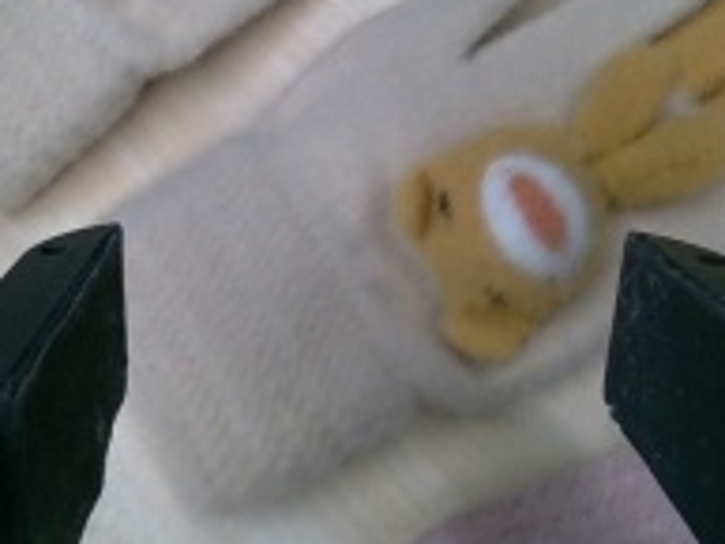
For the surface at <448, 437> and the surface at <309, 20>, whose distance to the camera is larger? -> surface at <309, 20>
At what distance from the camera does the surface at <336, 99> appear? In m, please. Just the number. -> 0.19
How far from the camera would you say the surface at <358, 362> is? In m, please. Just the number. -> 0.17
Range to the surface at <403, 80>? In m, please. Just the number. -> 0.19
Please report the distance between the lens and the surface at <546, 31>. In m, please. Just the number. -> 0.19
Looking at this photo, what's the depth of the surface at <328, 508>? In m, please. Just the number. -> 0.18
